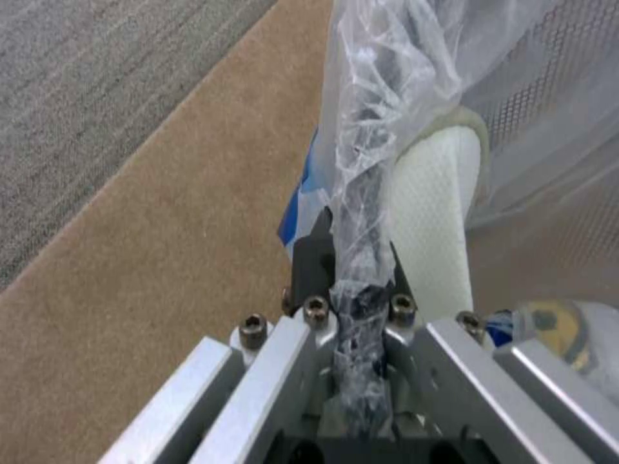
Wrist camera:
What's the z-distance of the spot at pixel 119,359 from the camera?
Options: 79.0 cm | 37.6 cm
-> 37.6 cm
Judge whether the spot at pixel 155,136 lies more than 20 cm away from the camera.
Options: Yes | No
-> Yes
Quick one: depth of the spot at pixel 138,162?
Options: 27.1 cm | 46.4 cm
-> 46.4 cm
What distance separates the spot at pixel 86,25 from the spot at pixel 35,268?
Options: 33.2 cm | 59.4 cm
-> 33.2 cm
